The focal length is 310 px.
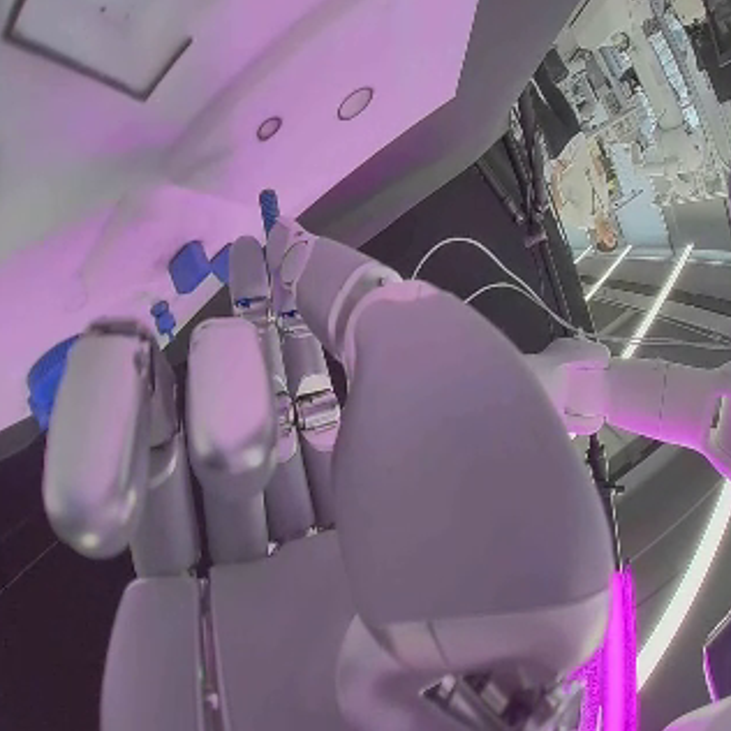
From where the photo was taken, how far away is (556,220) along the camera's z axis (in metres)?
1.225

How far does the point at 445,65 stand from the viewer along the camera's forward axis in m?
0.164

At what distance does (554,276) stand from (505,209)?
0.164m

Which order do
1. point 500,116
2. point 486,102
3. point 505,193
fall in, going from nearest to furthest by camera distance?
point 486,102
point 500,116
point 505,193

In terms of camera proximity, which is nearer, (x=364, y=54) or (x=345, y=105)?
(x=364, y=54)

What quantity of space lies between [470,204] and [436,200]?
79 millimetres

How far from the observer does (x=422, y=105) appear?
202 millimetres

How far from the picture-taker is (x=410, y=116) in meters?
0.210

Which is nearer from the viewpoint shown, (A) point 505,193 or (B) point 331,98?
(B) point 331,98

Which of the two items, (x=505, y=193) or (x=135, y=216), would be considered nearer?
(x=135, y=216)

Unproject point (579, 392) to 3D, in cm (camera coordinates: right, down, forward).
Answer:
(30.9, 3.5, 39.1)

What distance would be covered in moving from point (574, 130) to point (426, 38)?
8.395ft

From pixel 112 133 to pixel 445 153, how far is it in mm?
403

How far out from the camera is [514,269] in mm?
647

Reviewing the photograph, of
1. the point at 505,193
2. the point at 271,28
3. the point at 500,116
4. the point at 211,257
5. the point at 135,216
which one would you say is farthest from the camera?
the point at 505,193

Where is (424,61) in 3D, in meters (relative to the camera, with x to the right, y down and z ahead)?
(0.034, -0.142, 0.148)

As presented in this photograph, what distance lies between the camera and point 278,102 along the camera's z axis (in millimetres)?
111

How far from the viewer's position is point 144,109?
7.2cm

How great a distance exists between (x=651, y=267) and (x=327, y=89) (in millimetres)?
4637

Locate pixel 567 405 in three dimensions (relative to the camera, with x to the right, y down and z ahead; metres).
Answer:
(0.293, 0.051, 0.400)

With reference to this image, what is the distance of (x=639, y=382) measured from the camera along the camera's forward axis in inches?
13.44

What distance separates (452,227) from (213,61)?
2.062 feet

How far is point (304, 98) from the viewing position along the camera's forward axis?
119mm
